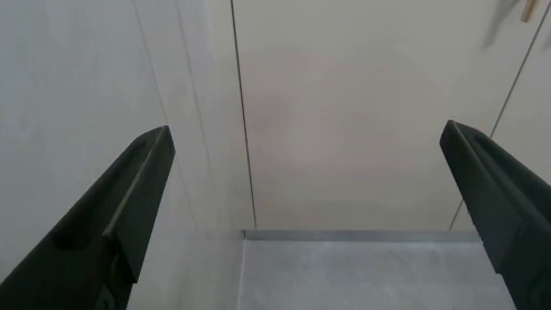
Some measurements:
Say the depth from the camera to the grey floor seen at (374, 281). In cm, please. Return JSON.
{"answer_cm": 77.7}
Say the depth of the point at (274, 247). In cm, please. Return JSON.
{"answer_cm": 83.3}
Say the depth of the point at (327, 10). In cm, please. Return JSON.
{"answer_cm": 45.2}
